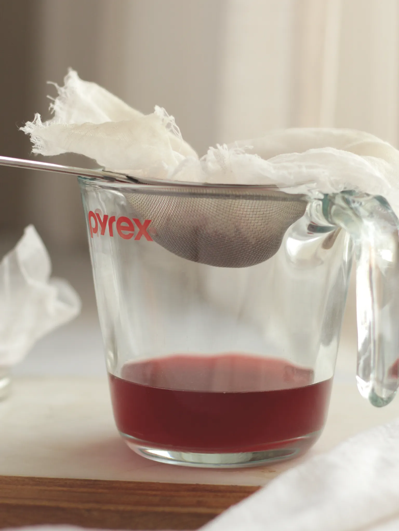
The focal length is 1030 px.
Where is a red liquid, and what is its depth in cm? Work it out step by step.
Position in the image: (219, 403)
Endpoints: (112, 400), (327, 406)
Size in pixels = √((327 - 112)² + (406 - 400)²) = 215 px
True size ≈ 8.2 cm
Depth = focal length · true size / size in pixels = 1030 · 8.2 / 215 = 39.3 cm
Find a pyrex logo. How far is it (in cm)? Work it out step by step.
Position in the image: (119, 225)
Endpoints: (89, 221), (150, 231)
Size in pixels = √((150 - 89)² + (231 - 221)²) = 62 px
True size ≈ 2.4 cm
Depth = focal length · true size / size in pixels = 1030 · 2.4 / 62 = 39.9 cm
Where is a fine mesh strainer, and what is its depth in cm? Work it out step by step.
Position in the image: (219, 221)
Endpoints: (133, 216), (301, 216)
Size in pixels = 301 - 133 = 168 px
True size ≈ 6.3 cm
Depth = focal length · true size / size in pixels = 1030 · 6.3 / 168 = 38.6 cm
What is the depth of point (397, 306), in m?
0.360
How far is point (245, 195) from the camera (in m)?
0.378
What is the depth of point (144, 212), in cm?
38.7
